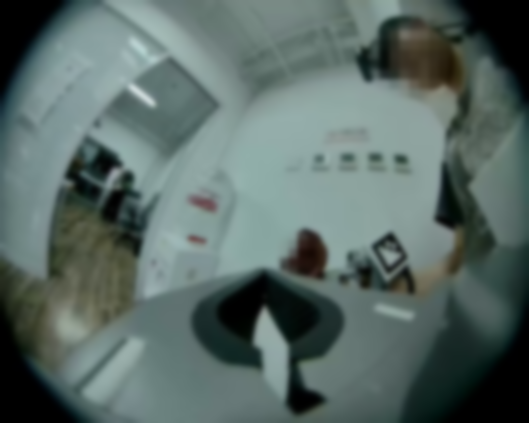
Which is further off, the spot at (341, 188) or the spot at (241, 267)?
the spot at (241, 267)
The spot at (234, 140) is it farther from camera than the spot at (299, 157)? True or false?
true
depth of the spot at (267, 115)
about 1082 millimeters
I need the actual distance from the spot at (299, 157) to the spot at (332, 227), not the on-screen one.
about 433 millimeters
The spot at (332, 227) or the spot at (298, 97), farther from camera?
the spot at (298, 97)
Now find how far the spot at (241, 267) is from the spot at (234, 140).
about 1177 millimeters
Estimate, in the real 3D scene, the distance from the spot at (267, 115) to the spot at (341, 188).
about 1087 millimeters
